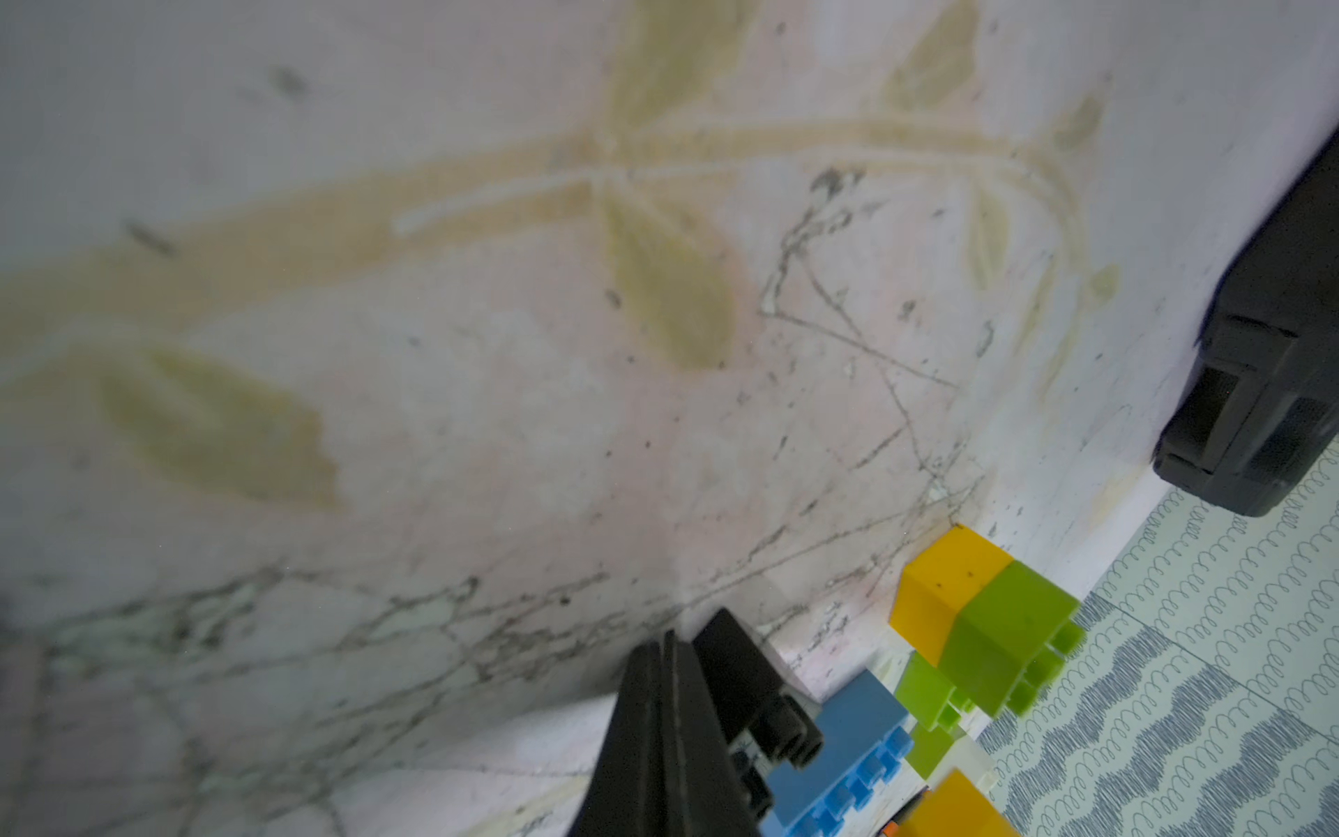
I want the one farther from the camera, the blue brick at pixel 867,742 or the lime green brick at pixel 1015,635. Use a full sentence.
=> Comparing the blue brick at pixel 867,742 with the lime green brick at pixel 1015,635, the object at greater depth is the blue brick.
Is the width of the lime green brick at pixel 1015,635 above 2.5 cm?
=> Yes
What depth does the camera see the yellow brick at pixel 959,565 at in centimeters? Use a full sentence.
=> The camera depth at the yellow brick at pixel 959,565 is 15.8 cm.
